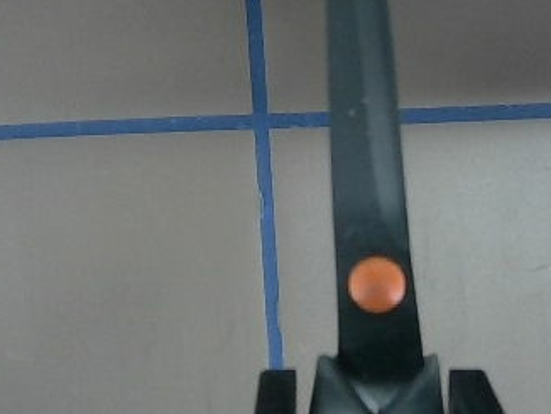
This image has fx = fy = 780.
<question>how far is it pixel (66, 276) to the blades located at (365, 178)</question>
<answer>43.1 cm.</answer>
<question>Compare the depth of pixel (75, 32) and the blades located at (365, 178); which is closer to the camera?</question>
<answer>The blades located at (365, 178).</answer>
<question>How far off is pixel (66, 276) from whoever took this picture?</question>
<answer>54.2 cm.</answer>
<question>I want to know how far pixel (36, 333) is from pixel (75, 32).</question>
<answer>20.8 cm.</answer>
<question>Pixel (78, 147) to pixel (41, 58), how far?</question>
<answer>6.2 cm.</answer>
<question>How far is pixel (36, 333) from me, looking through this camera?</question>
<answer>55.2 cm.</answer>
